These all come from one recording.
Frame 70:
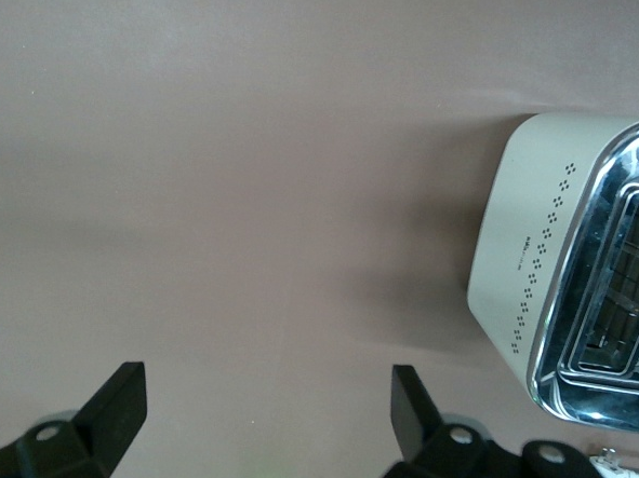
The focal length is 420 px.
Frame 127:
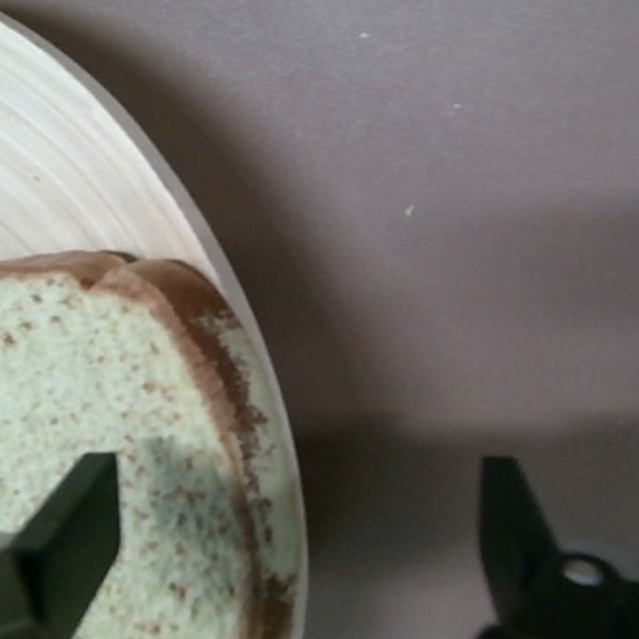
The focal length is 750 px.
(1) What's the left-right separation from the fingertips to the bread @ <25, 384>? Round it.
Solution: left by 7 centimeters
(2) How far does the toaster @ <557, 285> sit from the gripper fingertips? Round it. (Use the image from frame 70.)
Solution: 25 centimeters
